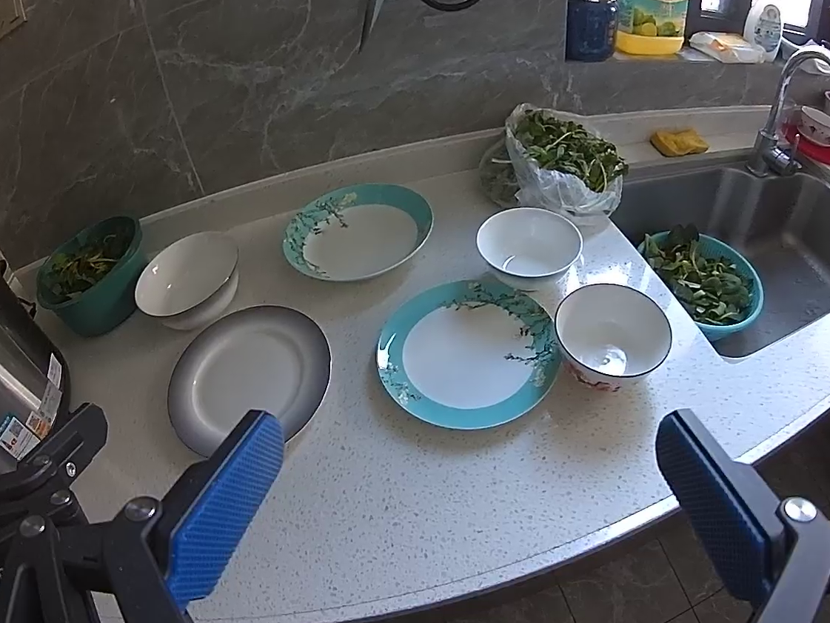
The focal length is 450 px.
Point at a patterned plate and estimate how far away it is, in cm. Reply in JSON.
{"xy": [468, 352], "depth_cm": 46.3}
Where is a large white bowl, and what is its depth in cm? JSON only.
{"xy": [530, 246], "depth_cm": 57.4}
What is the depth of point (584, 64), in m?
0.666
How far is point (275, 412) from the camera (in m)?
0.409
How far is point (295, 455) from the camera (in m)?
0.375
